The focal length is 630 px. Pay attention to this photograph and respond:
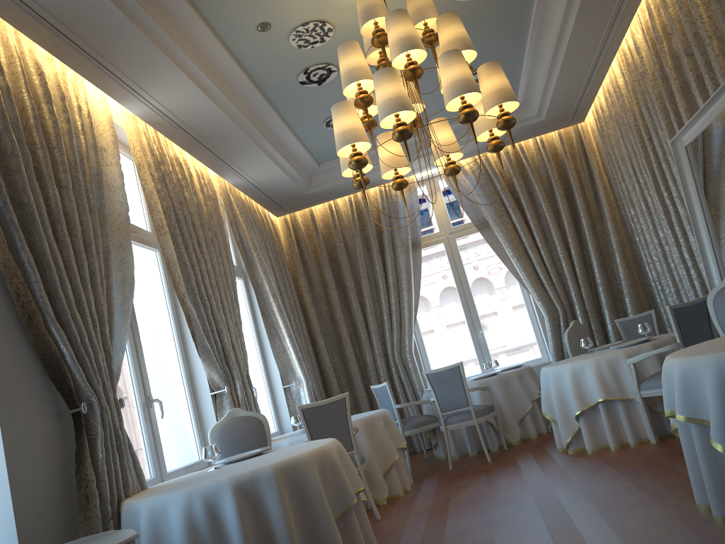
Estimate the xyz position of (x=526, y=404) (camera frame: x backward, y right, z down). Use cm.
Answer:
(-758, 198, 160)

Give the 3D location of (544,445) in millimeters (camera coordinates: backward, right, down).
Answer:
(-6837, 1985, 1893)

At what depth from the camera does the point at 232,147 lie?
7075 mm

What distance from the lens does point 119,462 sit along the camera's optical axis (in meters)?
4.01

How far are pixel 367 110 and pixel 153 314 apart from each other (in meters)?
3.25

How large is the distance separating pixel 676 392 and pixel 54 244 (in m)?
3.81

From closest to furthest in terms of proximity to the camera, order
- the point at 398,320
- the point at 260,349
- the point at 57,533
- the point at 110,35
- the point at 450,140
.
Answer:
the point at 57,533 → the point at 110,35 → the point at 450,140 → the point at 260,349 → the point at 398,320

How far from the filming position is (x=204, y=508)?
347 cm

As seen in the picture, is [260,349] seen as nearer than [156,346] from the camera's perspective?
No

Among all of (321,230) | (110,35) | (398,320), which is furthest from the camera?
(321,230)

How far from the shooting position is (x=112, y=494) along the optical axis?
3.82 m

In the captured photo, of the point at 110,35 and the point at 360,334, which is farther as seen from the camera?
the point at 360,334

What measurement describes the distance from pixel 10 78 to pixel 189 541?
11.0 ft

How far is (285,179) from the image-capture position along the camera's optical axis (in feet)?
27.9

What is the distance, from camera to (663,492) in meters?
3.95

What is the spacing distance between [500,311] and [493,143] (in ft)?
37.8

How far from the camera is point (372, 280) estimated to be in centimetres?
981

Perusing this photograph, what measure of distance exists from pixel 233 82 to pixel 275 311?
323cm

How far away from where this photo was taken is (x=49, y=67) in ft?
16.0

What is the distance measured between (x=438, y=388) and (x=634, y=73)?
4298 millimetres

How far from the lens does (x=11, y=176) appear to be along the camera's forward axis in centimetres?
392

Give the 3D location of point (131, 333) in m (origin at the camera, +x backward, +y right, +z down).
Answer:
(-5.38, -1.98, 0.53)

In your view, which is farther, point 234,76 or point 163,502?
point 234,76
